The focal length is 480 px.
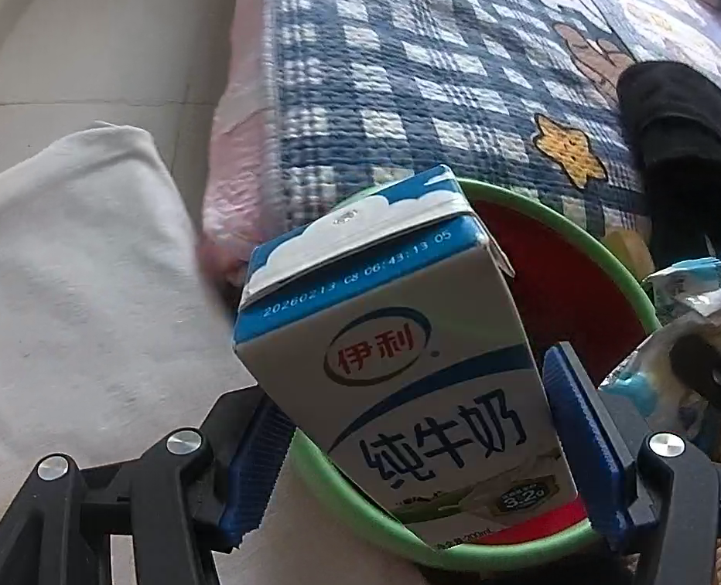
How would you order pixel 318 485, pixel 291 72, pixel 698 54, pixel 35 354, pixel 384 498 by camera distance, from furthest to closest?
pixel 698 54 → pixel 291 72 → pixel 35 354 → pixel 318 485 → pixel 384 498

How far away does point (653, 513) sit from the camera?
0.061 meters

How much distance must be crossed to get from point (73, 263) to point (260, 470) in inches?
11.27

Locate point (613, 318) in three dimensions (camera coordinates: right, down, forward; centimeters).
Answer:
(17.6, 2.2, 30.1)

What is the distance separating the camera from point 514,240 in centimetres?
33.8

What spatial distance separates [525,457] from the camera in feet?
0.364

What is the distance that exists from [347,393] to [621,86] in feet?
1.919

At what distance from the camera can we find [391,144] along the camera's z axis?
349mm

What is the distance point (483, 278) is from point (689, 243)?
0.486 meters

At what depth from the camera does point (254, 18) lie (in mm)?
449

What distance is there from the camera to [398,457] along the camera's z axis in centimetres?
10.6

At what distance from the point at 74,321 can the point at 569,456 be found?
309mm

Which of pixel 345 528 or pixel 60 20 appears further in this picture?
pixel 60 20

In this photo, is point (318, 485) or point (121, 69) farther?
point (121, 69)

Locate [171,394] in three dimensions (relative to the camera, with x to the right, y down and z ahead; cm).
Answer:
(-12.2, 6.7, 28.6)

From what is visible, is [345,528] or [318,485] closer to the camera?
[318,485]

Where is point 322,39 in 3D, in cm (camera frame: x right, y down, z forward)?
(-4.0, -23.0, 39.2)

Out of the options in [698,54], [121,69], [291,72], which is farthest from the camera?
[121,69]

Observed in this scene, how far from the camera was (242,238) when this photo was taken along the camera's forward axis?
0.320m

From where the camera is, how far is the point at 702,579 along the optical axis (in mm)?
43

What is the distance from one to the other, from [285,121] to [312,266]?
0.285 metres

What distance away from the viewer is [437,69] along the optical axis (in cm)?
42.8

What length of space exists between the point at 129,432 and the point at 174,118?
839 millimetres
